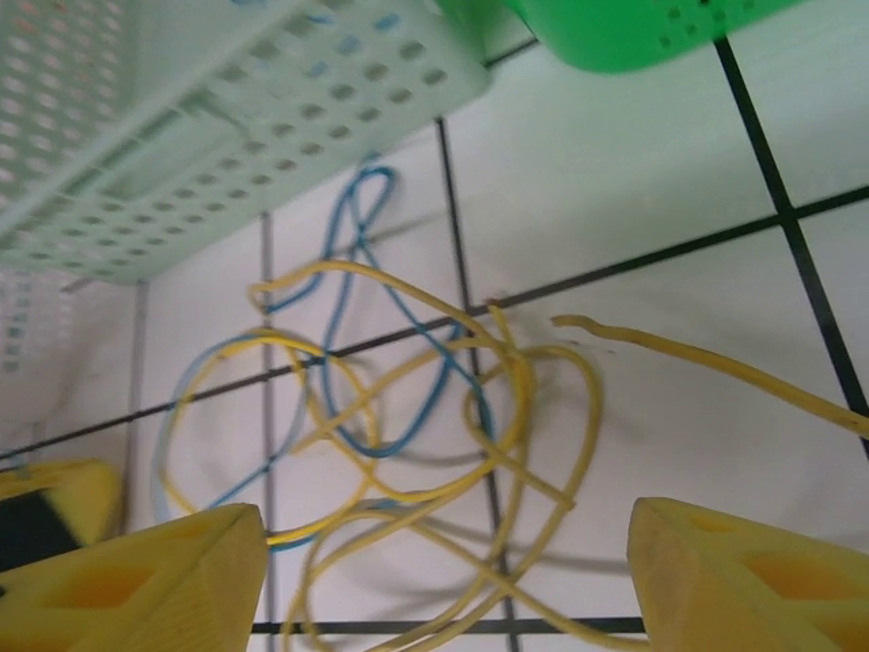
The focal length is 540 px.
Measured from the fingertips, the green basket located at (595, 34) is 0.14 meters away.
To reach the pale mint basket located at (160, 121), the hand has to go left.
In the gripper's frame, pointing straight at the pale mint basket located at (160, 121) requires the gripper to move up.
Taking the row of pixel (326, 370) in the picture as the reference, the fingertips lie below it.
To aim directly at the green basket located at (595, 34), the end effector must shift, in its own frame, up.
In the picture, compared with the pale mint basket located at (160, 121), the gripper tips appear lower.
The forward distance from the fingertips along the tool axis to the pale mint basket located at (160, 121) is 0.13 meters.
